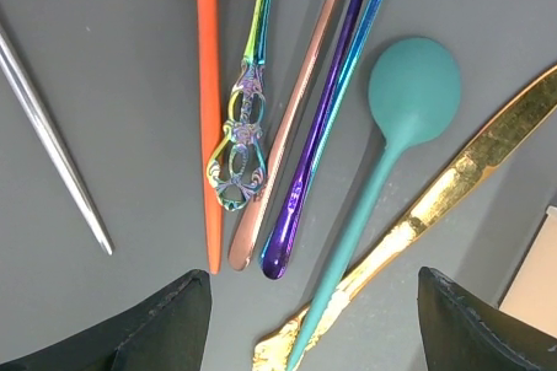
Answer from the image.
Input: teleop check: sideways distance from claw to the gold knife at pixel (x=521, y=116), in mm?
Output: From here, 96 mm to the right.
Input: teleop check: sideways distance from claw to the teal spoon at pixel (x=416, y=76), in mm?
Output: From here, 43 mm to the right.
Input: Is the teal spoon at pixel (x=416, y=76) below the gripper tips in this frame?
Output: No.
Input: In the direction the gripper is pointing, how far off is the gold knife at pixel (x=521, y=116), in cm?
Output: Approx. 9.7 cm.
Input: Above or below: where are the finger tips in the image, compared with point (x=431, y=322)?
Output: In the image, the finger tips are above point (x=431, y=322).
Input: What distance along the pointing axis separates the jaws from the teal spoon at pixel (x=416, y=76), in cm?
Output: 9.5 cm along the approach axis.
